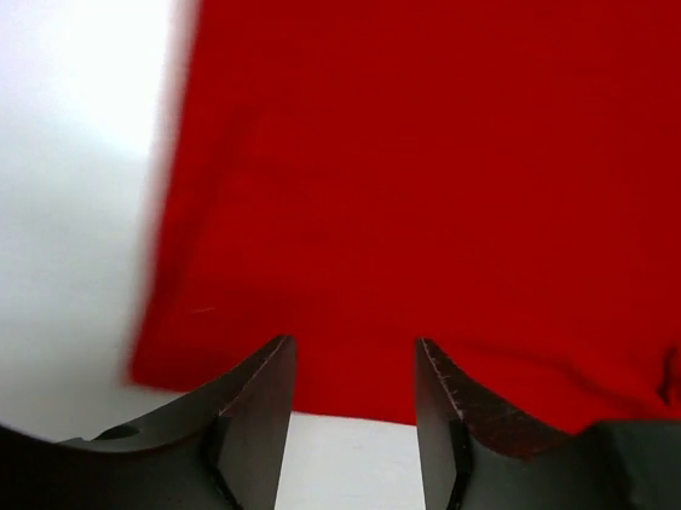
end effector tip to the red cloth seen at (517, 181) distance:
18.0 cm
